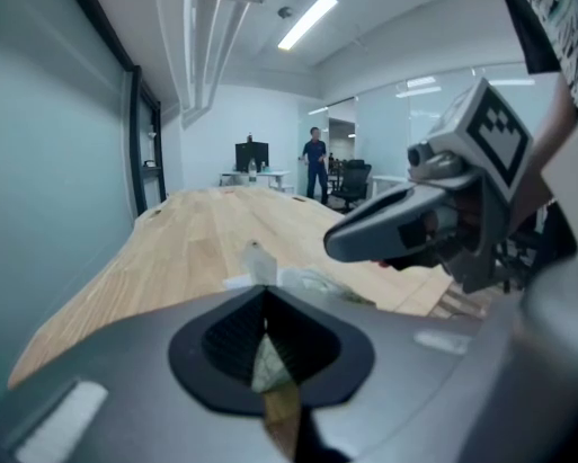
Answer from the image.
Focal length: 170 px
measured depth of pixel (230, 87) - 2.52 metres
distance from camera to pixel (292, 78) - 3.06 metres
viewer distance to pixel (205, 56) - 0.97 metres
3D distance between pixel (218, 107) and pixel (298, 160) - 2.16 metres
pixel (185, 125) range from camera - 2.40 metres
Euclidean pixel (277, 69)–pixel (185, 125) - 2.50 metres
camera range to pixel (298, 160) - 3.85 metres
